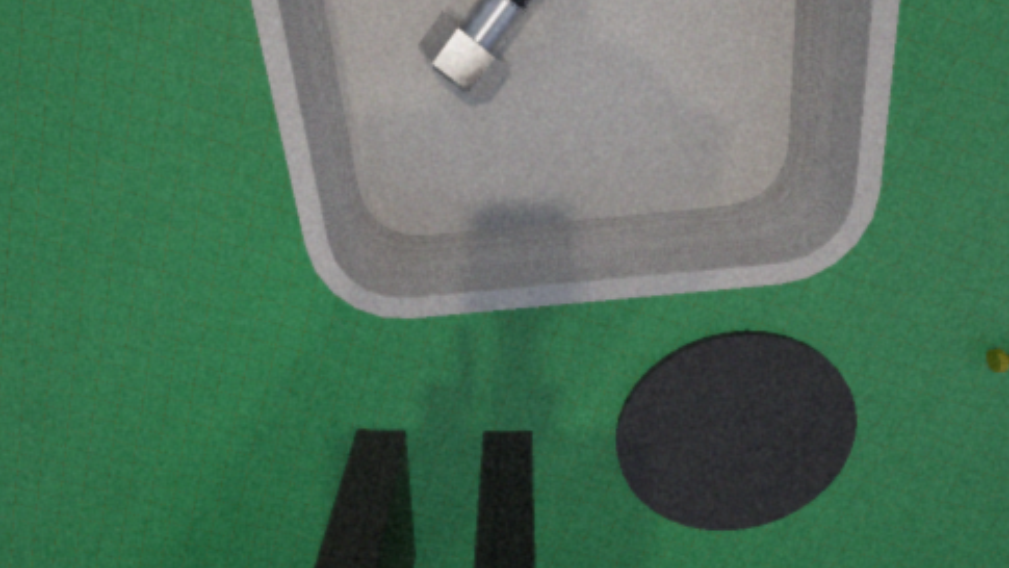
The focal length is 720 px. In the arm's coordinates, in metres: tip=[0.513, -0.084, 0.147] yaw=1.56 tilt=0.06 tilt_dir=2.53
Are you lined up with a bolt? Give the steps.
Bolt: at (489, 19)
Where the gripper would land: (476, 153)
Offset right in the image ≈ 0.005 m
Offset up in the image ≈ 0.049 m
Image right, in the arm's axes = (cos(yaw), sin(yaw)) = (cos(1.56), sin(1.56)) = (0.011, 1.000)
Image up, in the arm's axes = (-sin(yaw), cos(yaw)) = (-1.000, 0.011)
Move = offset right × image right + offset up × image up = 0.005 × (0.011, 1.000) + 0.049 × (-1.000, 0.011) = (-0.049, 0.006) m
New position = tip + move = (0.513, -0.084) + (-0.049, 0.006) = (0.464, -0.078) m
Distance to move = √((-0.049)² + 0.006²) = 0.049 m
Lined up (within 0.02 m)? 0.049 ≥ 0.02, so no
